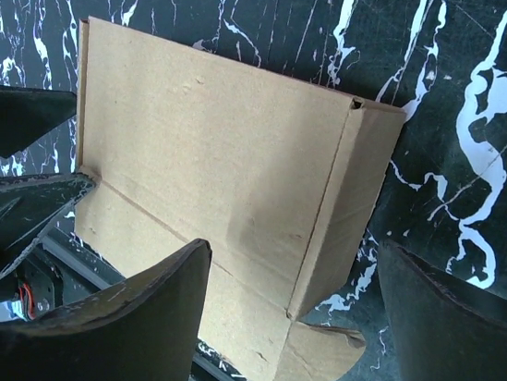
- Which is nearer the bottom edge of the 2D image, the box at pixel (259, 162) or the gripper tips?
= the gripper tips
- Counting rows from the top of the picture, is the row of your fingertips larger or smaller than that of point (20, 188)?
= larger
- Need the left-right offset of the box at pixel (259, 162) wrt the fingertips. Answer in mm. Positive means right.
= -14
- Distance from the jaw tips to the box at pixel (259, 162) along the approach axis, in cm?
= 2.7
